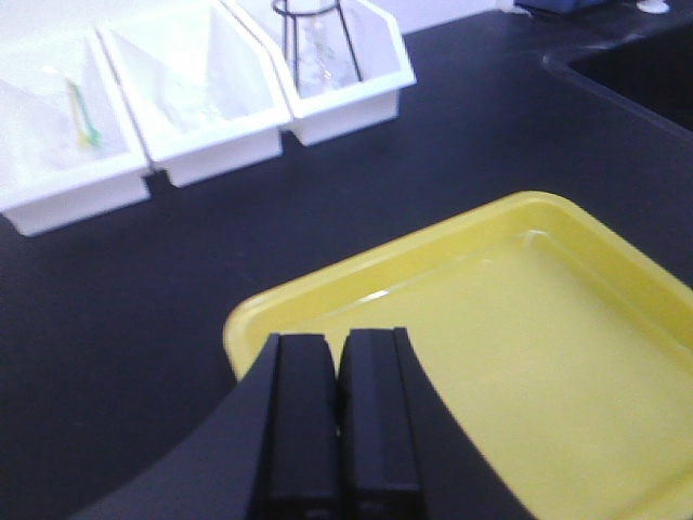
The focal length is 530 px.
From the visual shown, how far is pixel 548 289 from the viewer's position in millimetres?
447

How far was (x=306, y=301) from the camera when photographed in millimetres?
430

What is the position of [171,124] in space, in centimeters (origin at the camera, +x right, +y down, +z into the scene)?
(-20.5, -14.3, 67.5)

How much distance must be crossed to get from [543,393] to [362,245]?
0.20 meters

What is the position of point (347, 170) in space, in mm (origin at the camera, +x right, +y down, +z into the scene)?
(14, -74, 590)

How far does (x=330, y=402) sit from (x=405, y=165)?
0.51 metres

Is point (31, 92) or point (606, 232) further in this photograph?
point (31, 92)

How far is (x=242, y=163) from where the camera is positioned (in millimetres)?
604

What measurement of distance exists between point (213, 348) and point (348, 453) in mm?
363

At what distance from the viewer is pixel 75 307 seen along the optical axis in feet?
1.55

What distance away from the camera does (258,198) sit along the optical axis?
565 millimetres

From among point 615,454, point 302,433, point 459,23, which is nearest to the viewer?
point 302,433

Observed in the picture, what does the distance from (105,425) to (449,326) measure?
26.7cm

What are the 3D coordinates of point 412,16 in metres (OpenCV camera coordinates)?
(0.120, -0.343, 0.834)

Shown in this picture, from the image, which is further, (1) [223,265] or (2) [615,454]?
(1) [223,265]

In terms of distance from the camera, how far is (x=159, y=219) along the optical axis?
0.55 meters

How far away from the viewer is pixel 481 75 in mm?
727

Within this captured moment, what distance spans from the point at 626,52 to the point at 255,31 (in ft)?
1.71

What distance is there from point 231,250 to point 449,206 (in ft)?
0.72

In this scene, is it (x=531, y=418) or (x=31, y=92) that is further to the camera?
(x=31, y=92)

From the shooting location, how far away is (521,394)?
38.0 centimetres

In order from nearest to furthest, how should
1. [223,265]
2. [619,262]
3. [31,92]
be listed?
[619,262] < [223,265] < [31,92]

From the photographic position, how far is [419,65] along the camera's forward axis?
0.76 meters
